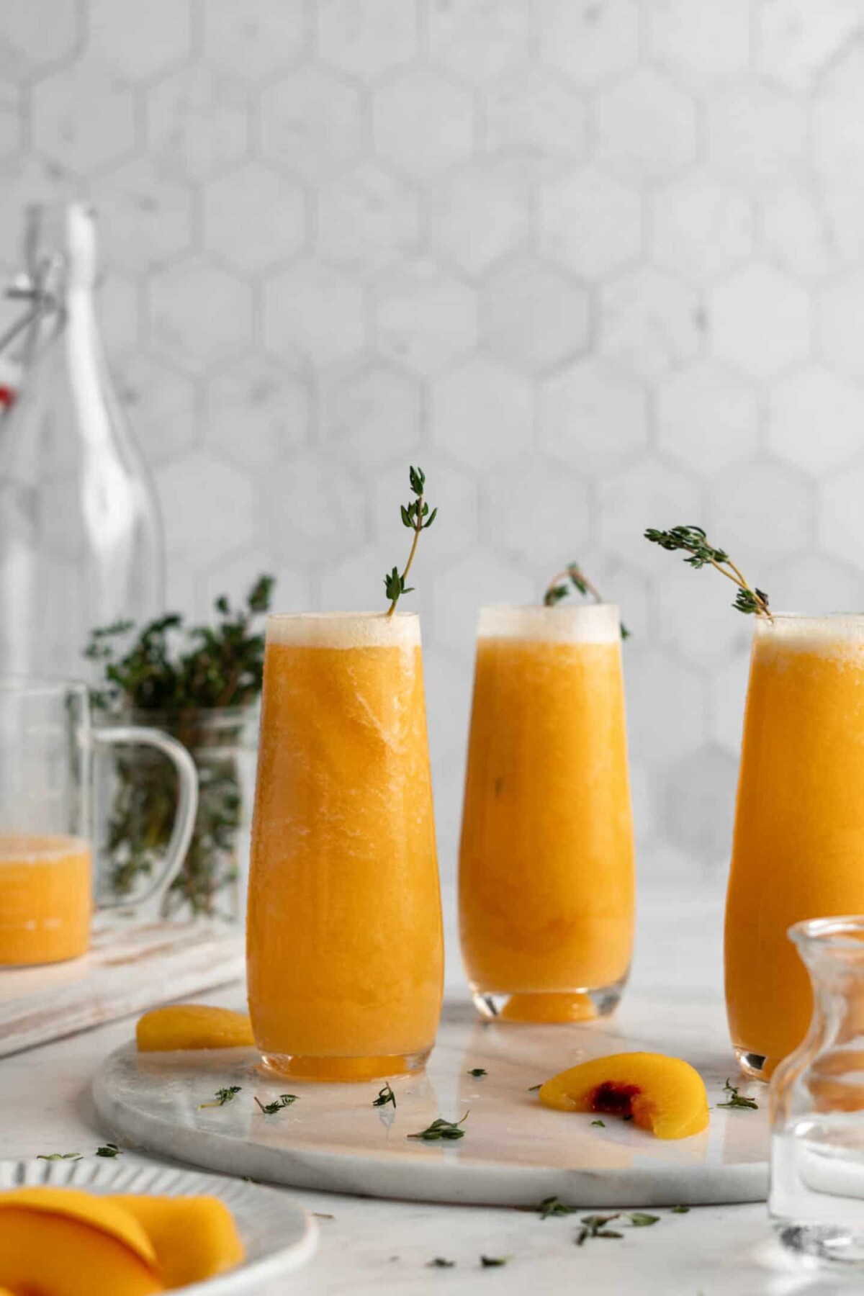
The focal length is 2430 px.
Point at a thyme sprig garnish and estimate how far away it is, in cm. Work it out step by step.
Pixel: (416, 525)
Opposite edges: (390, 615), (421, 468)
Size in the image = √((421 - 390)² + (615 - 468)²) = 150 px
Actual size ≈ 4.6 cm
Distance = focal length × actual size / size in the image = 2430 × 4.6 / 150 = 74.5 cm
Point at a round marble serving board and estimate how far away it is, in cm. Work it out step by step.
Pixel: (492, 1124)
Opposite edges: (99, 1108), (767, 1119)
Size in the image = √((767 - 99)² + (1119 - 1108)²) = 668 px
Actual size ≈ 19.9 cm
Distance = focal length × actual size / size in the image = 2430 × 19.9 / 668 = 72.4 cm
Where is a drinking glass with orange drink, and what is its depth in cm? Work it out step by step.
Pixel: (548, 818)
Opposite edges: (544, 1020), (548, 608)
Size in the image = √((548 - 544)² + (1020 - 608)²) = 412 px
Actual size ≈ 14.9 cm
Distance = focal length × actual size / size in the image = 2430 × 14.9 / 412 = 87.9 cm
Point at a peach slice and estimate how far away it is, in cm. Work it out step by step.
Pixel: (635, 1091)
Opposite edges: (547, 1081), (708, 1101)
Size in the image = √((708 - 547)² + (1101 - 1081)²) = 162 px
Actual size ≈ 4.9 cm
Distance = focal length × actual size / size in the image = 2430 × 4.9 / 162 = 73.5 cm
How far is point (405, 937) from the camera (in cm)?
78.4
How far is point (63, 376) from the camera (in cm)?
114.8
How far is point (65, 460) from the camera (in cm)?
115.9
